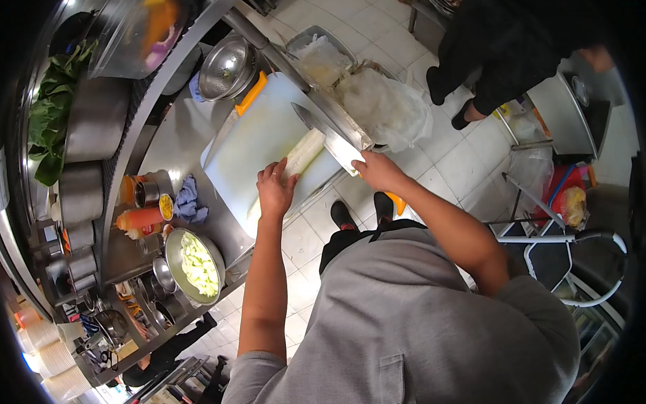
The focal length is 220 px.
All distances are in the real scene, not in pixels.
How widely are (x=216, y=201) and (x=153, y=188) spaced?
0.387 metres

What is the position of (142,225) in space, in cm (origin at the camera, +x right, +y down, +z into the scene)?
(-75.9, 9.7, 66.0)

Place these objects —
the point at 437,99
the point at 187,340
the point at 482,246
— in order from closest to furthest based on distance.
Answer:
the point at 482,246 < the point at 437,99 < the point at 187,340

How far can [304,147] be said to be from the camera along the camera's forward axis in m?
0.501

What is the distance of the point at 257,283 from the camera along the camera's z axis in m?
0.365

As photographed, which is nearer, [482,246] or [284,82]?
[482,246]

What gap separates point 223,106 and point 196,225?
0.432 metres

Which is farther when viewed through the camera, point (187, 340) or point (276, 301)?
point (187, 340)

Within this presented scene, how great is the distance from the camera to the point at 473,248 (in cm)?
29.4

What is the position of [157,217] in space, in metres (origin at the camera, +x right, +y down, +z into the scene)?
(-0.726, 0.065, 0.738)

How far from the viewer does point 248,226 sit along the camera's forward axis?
58.2 centimetres

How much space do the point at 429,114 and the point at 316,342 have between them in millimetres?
852

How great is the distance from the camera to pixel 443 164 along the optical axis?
1172mm

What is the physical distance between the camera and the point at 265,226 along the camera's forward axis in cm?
45.1

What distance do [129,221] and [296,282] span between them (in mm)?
1270

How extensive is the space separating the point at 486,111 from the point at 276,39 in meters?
0.889

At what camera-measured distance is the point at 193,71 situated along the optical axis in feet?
2.009

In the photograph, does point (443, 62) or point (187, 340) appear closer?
point (443, 62)

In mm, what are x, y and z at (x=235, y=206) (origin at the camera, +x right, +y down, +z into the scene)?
(-260, 13, 601)

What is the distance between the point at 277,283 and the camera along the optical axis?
38.9 cm

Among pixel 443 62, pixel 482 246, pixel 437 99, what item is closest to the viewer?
pixel 482 246

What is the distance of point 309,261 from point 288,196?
1123mm

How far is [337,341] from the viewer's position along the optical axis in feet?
0.792
